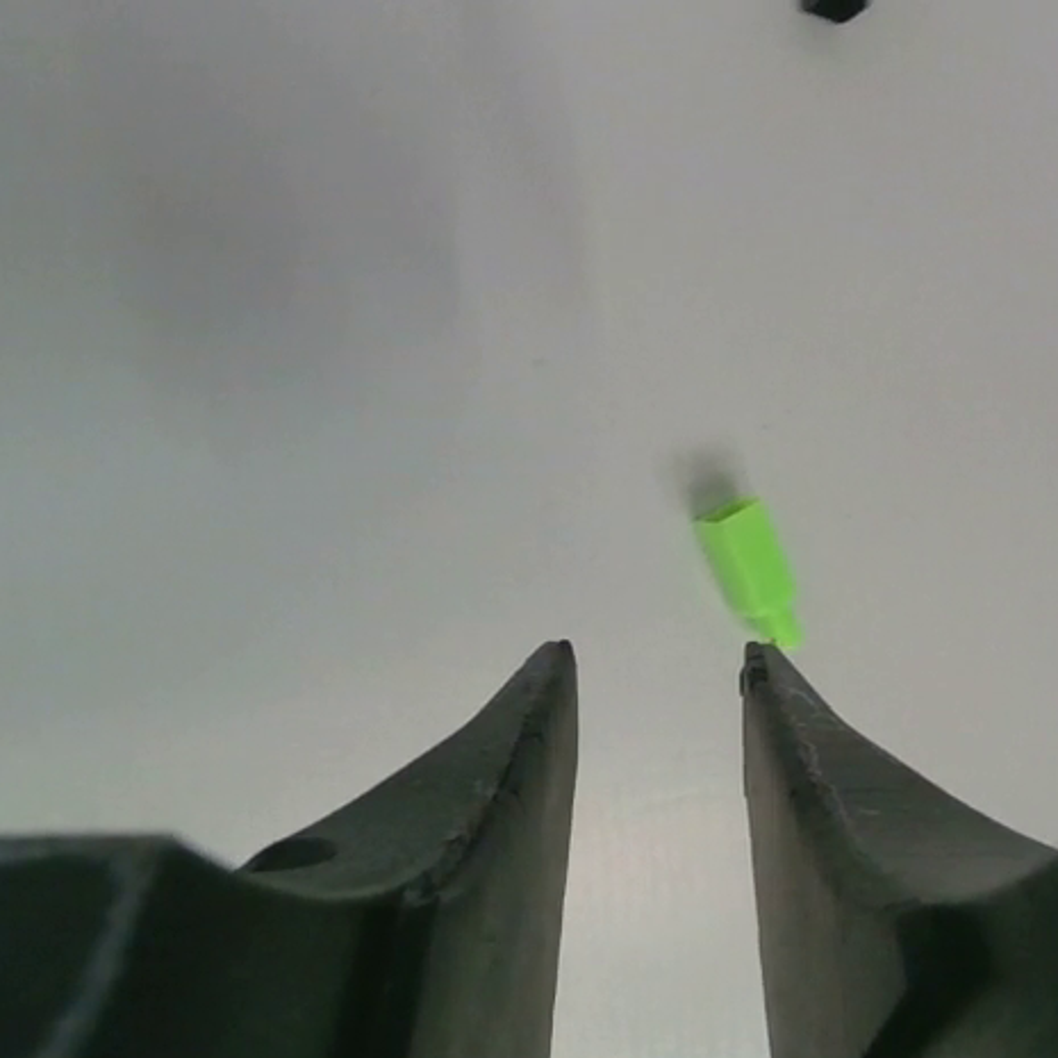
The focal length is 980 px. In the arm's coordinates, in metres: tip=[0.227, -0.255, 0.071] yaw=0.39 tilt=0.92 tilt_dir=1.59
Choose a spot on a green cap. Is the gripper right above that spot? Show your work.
Green cap: pixel (733, 529)
Going straight down, the gripper lands at: (534, 622)
Gap right in the picture ≈ 0.043 m
Gap up in the picture ≈ 0.019 m
Picture right, in the arm's axes = (cos(yaw), sin(yaw)) = (cos(0.39), sin(0.39)) = (0.925, 0.380)
Picture up, in the arm's axes = (-sin(yaw), cos(yaw)) = (-0.380, 0.925)
Move = gap right × picture right + gap up × picture up = 0.043 × (0.925, 0.380) + 0.019 × (-0.380, 0.925) = (0.033, 0.034) m
Target = tip + move = (0.227, -0.255) + (0.033, 0.034) = (0.260, -0.221) m
Length of the move = √(0.033² + 0.034²) = 0.047 m
Lined up (within 0.02 m)? 0.047 ≥ 0.02, so no
